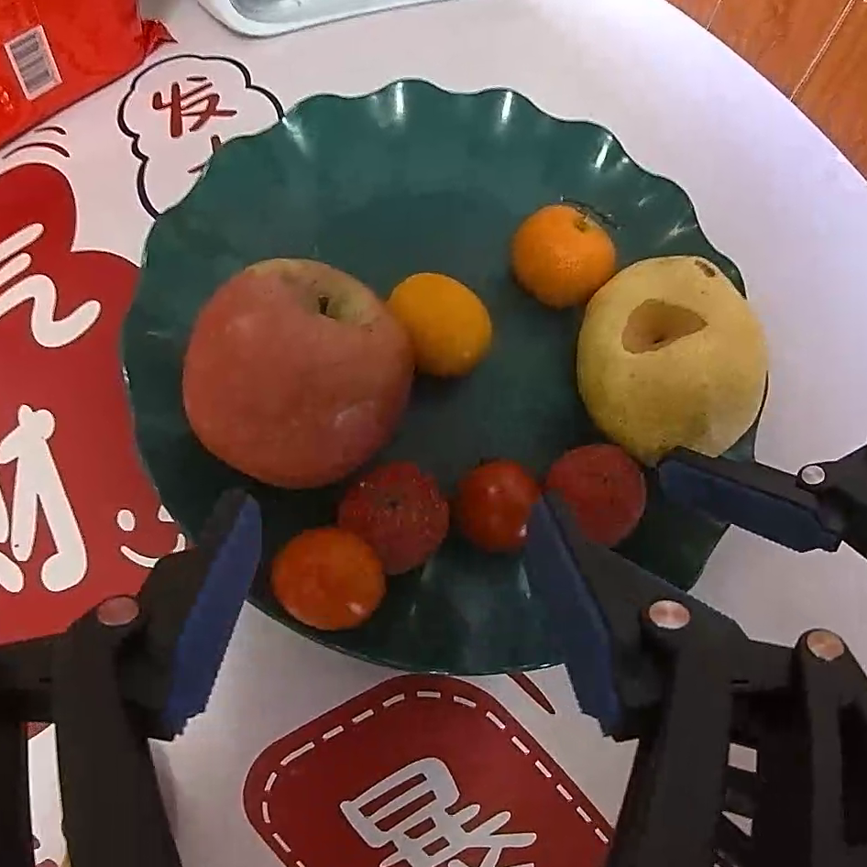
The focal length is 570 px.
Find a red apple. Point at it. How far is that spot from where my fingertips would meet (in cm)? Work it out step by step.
Where the fingertips would meet: at (384, 508), depth ~ 13.1 cm
Red apple: at (300, 370), depth ~ 14.2 cm
Forward = object depth - fingertip depth = 14.2 - 13.1 = 1.1 cm
Right of the fingertips ~ -2.1 cm
Down from the fingertips ~ -3.2 cm
Straight-line distance = sqrt(forward**2 + right**2 + down**2) = sqrt(1.1**2 + (-2.1)**2 + (-3.2)**2) = 4.0 cm
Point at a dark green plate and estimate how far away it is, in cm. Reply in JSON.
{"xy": [401, 180], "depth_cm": 23.6}
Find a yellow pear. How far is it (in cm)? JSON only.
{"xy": [672, 345], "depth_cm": 15.4}
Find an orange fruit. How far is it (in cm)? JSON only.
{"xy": [565, 254], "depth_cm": 19.3}
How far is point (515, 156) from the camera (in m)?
0.241
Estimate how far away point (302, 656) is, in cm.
16.3
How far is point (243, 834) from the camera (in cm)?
13.2
